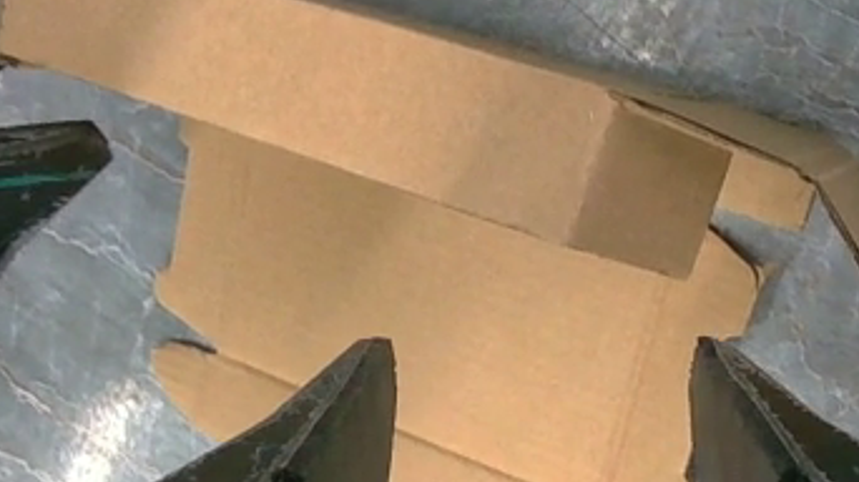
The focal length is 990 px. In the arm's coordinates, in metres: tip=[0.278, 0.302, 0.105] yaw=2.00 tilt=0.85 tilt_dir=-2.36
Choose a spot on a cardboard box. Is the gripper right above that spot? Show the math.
Cardboard box: pixel (483, 204)
Where the gripper would land: (679, 284)
Error right in the image ≈ -0.011 m
Error up in the image ≈ 0.024 m
Image right, in the arm's axes = (cos(yaw), sin(yaw)) = (cos(2.00), sin(2.00)) = (-0.416, 0.909)
Image up, in the arm's axes = (-sin(yaw), cos(yaw)) = (-0.909, -0.416)
Move = error right × image right + error up × image up = -0.011 × (-0.416, 0.909) + 0.024 × (-0.909, -0.416) = (-0.017, -0.020) m
Target = tip + move = (0.278, 0.302) + (-0.017, -0.020) = (0.261, 0.282) m
Distance to move = √((-0.017)² + (-0.020)²) = 0.026 m
Lined up (within 0.02 m)? 0.026 ≥ 0.02, so no
